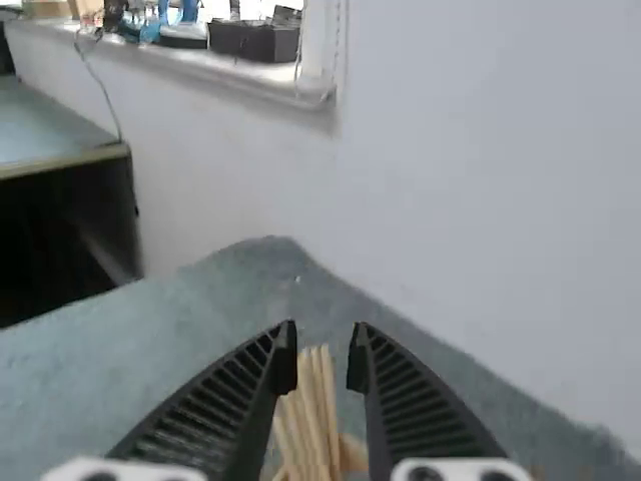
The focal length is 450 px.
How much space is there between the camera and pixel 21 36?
55.42 inches

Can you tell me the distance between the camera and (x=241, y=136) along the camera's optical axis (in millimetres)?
708

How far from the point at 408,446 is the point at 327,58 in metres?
0.509

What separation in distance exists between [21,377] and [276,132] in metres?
0.419

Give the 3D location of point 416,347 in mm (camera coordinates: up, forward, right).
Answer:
(-122, 522, 98)

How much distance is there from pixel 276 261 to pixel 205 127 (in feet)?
0.945

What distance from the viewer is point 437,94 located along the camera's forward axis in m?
0.437

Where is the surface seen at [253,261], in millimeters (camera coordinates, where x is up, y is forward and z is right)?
(-29, 660, -113)

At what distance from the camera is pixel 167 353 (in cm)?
50.0

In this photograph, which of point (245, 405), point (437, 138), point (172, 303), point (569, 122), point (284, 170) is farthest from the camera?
point (284, 170)

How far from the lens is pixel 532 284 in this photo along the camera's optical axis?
0.429 metres

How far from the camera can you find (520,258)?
43.0cm

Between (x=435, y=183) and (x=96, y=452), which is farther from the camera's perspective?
(x=435, y=183)

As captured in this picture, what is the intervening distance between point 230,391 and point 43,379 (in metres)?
0.476

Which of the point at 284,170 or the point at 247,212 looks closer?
the point at 284,170

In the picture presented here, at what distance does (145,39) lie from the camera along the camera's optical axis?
806 millimetres

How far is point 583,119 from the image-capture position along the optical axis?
0.352 m
